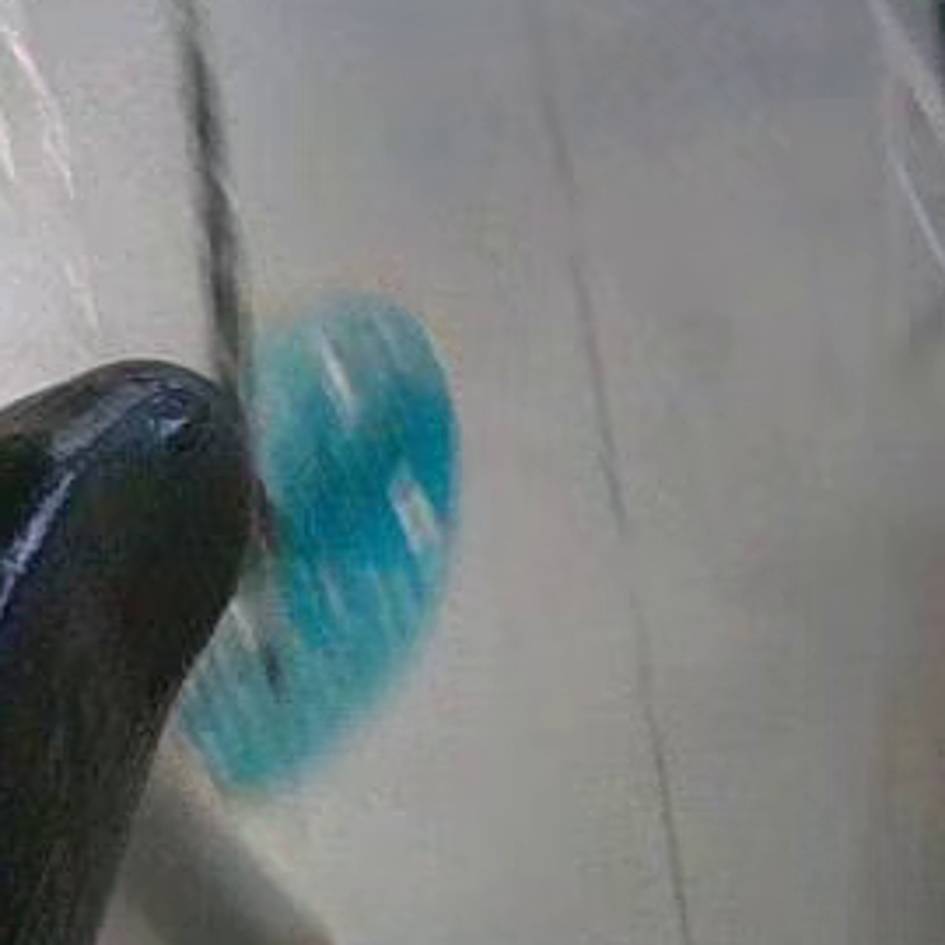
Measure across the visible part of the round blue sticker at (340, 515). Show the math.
Physical size: about 7.7 cm
Endpoints: (289, 782), (381, 301)
Apparent size = sqrt((381 - 289)^2 + (782 - 301)^2) = 490 px
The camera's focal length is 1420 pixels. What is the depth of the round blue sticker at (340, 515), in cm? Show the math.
Depth = focal length * physical size / apparent size = 1420 * 7.7 / 490 = 22.3 cm
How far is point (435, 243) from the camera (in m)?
0.243
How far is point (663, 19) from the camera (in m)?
0.319
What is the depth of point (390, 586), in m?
0.238
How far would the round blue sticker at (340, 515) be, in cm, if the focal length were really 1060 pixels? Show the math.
Depth = focal length * physical size / apparent size = 1060 * 7.7 / 490 = 16.7 cm
